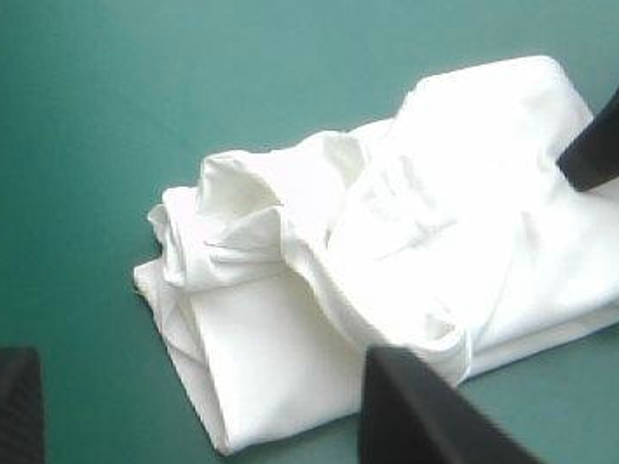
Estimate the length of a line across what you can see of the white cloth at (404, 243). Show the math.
True size ≈ 23.4 cm
Edge pixels: (162, 331), (569, 185)
Apparent size = √((569 - 162)² + (331 - 185)²) = 432 px
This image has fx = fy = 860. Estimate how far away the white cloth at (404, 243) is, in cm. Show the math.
Depth = focal length × true size / apparent size = 860 × 23.4 / 432 = 46.6 cm
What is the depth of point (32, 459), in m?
0.112
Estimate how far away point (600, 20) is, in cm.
53.5
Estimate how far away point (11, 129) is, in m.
0.533
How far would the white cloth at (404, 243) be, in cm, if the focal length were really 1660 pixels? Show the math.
Depth = focal length × true size / apparent size = 1660 × 23.4 / 432 = 89.9 cm
